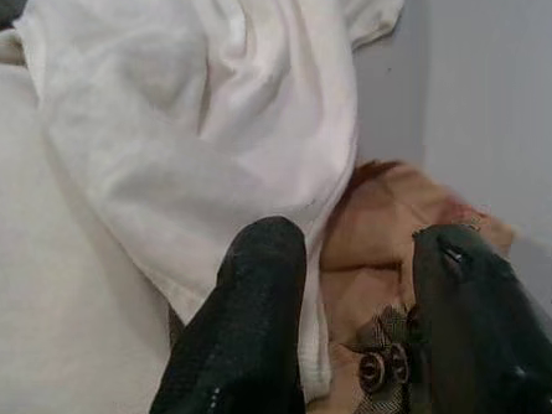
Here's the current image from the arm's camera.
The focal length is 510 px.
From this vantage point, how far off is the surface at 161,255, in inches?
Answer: 5.4 in
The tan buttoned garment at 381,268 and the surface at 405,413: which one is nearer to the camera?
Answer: the surface at 405,413
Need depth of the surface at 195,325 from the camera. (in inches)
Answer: 2.7 in
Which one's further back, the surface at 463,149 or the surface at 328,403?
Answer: the surface at 463,149
